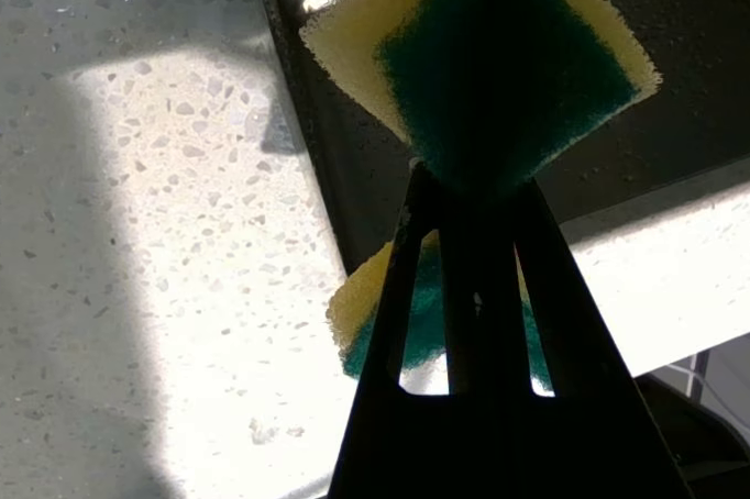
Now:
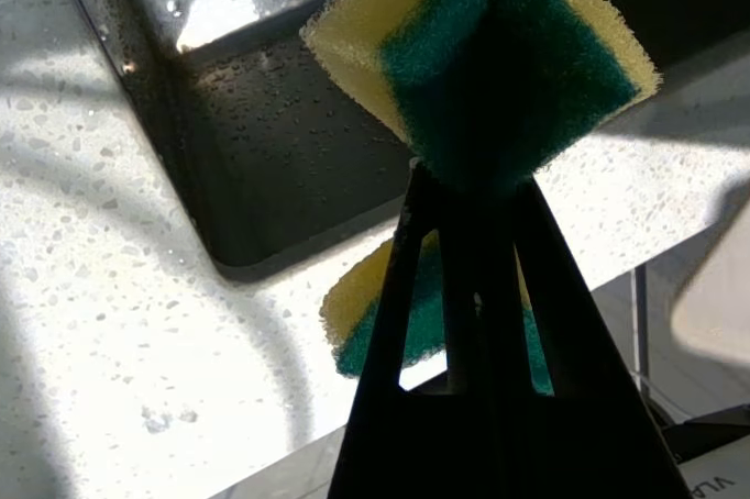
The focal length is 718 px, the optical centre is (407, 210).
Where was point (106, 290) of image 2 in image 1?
[236, 306]
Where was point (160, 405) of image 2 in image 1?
[269, 418]
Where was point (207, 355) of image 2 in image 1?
[326, 375]
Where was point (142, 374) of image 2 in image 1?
[257, 388]
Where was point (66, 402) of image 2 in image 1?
[176, 409]
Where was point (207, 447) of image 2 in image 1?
[307, 460]
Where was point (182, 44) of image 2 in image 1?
[308, 3]
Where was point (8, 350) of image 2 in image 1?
[126, 355]
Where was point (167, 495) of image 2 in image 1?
out of view
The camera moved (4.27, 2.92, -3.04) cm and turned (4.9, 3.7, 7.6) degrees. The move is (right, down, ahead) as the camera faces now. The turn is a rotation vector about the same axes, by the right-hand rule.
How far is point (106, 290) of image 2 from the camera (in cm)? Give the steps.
In image 1: (236, 306)
Lens distortion: small
Corrected for the turn = (236, 306) rotated by (-4.9, -3.7, -7.6) degrees = (202, 397)
Disparity in y = 397 - 290 = 107 px
Pixels from centre = 397 - 210 = 187 px
Depth = (focal length * move down - pixels from centre * move ahead) / disparity = (718 * 2.92 - 187 * (-3.04)) / 107 = (2096.56 - (-568.48)) / 107 = 2665.04 / 107 = 24.9 cm
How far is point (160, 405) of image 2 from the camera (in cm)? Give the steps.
In image 1: (269, 418)
Lens distortion: small
Corrected for the turn = (269, 418) rotated by (-4.9, -3.7, -7.6) degrees = (250, 510)
Disparity in y = 510 - 405 = 105 px
Pixels from centre = 510 - 210 = 300 px
Depth = (focal length * move down - pixels from centre * move ahead) / disparity = (718 * 2.92 - 300 * (-3.04)) / 105 = (2096.56 - (-912)) / 105 = 3008.56 / 105 = 28.7 cm
